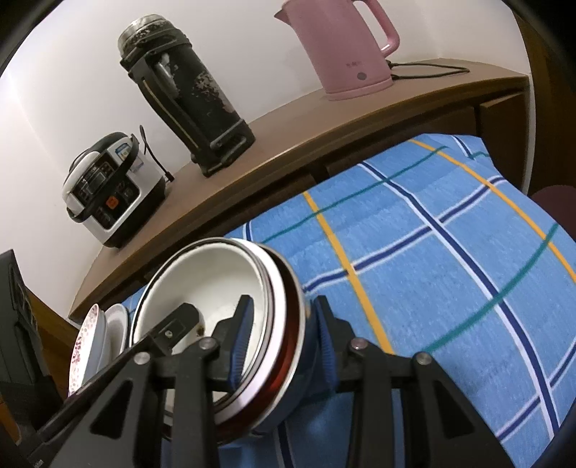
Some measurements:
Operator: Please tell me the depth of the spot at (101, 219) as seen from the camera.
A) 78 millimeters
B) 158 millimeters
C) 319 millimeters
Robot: C) 319 millimeters
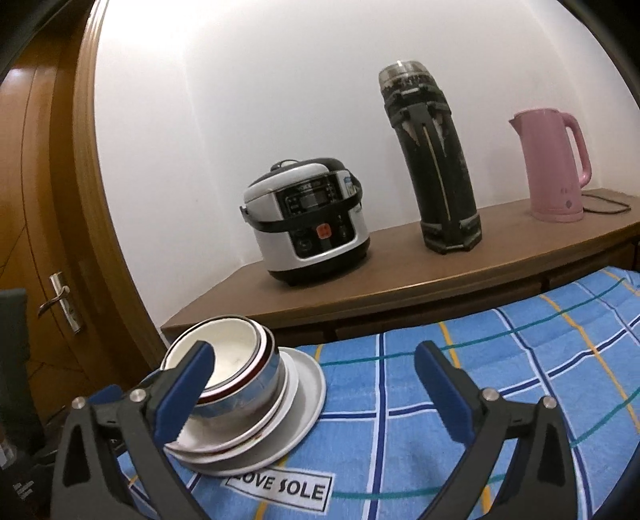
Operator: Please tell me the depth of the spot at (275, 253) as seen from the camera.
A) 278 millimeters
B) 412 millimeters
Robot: B) 412 millimeters
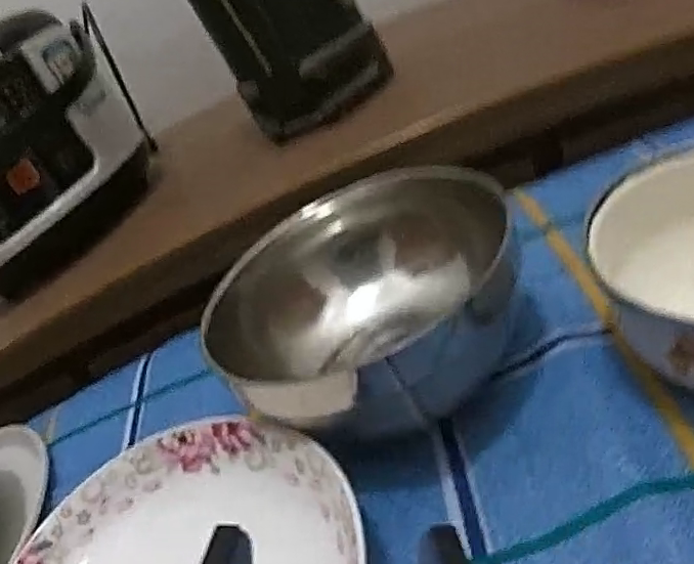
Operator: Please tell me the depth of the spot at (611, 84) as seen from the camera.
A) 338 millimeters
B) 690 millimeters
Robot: A) 338 millimeters
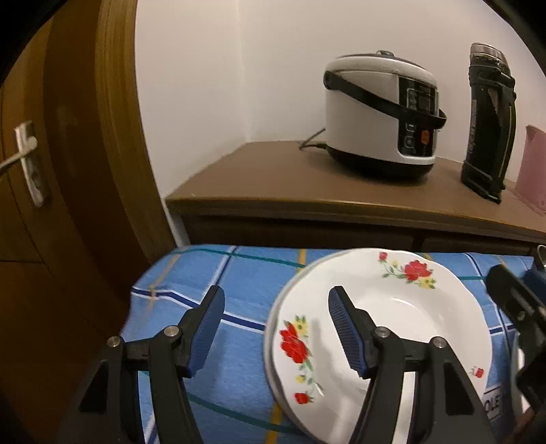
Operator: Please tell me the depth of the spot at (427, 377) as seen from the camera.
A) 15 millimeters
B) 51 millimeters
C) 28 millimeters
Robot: B) 51 millimeters
